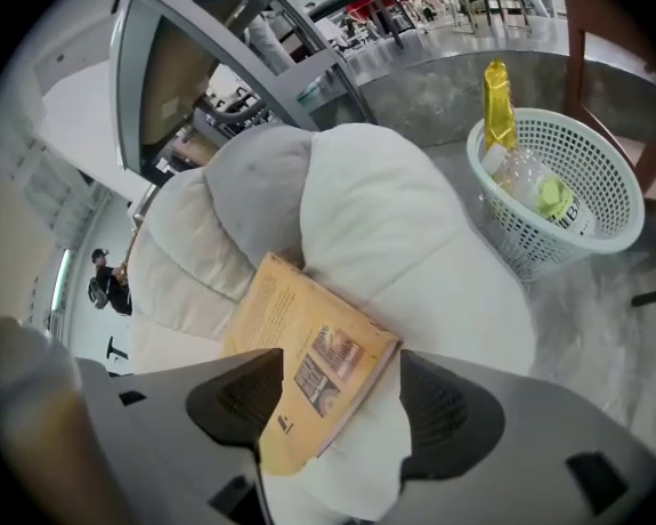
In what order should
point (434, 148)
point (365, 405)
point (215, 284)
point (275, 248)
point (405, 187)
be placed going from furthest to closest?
point (434, 148), point (215, 284), point (275, 248), point (405, 187), point (365, 405)

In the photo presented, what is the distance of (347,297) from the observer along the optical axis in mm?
160

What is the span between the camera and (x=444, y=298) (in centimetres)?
10.9

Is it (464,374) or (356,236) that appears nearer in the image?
(464,374)

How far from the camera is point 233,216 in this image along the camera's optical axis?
0.288 metres

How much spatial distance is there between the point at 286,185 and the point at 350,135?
113 mm

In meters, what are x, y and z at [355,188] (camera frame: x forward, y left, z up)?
(0.161, -0.027, 0.073)

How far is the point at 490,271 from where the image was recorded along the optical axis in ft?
0.345

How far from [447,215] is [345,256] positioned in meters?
0.103

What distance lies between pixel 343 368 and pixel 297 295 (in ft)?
0.299

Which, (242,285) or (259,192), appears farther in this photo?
(242,285)

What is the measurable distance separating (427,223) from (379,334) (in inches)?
3.89

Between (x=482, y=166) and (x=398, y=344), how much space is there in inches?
9.14

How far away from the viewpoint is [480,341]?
3.38 inches

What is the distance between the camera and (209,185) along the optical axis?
30.6cm

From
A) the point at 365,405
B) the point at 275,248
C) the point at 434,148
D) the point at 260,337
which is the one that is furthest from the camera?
the point at 434,148

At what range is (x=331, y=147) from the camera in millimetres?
191

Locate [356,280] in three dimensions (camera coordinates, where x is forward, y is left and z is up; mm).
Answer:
(153, -26, -16)

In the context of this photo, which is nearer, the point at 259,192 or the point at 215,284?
the point at 259,192

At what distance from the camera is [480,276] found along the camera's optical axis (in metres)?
0.105

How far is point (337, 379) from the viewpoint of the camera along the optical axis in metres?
0.113

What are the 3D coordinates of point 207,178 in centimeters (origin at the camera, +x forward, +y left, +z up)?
(30.2, 25.6, 17.6)

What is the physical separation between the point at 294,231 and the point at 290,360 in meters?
0.187
